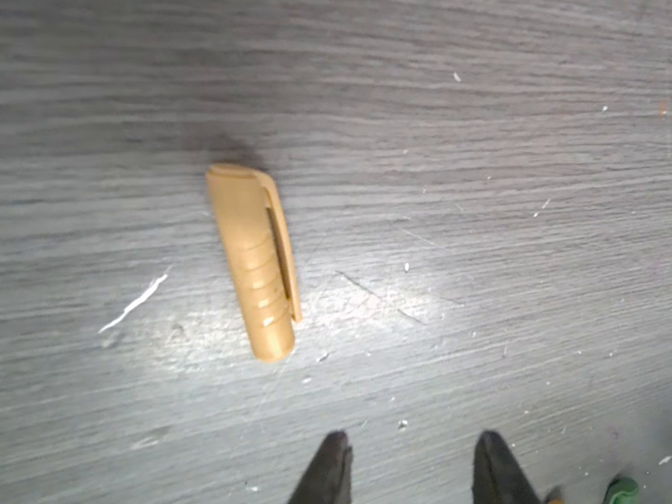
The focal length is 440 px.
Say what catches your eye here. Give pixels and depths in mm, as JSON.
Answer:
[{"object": "tan cap", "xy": [254, 264], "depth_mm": 128}]

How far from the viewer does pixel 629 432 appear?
250 mm

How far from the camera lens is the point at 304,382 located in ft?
0.54

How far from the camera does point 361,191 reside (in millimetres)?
139

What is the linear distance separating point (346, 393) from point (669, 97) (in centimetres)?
17.0

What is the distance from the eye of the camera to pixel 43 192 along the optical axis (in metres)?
0.12

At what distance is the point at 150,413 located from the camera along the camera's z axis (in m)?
0.15

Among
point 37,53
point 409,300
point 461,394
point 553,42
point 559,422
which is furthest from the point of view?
point 559,422

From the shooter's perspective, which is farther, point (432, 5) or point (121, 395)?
point (121, 395)

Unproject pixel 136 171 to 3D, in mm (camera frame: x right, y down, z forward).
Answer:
(-50, -20, 122)

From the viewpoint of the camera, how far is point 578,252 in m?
0.18

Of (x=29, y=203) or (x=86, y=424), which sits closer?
(x=29, y=203)

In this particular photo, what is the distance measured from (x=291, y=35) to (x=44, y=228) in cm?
7.7

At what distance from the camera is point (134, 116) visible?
0.12m

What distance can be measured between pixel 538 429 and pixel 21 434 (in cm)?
20.9

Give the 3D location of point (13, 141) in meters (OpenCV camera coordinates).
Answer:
(-0.072, -0.025, 0.113)

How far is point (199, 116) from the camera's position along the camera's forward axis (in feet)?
0.39

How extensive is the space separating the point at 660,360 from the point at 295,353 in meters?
0.21
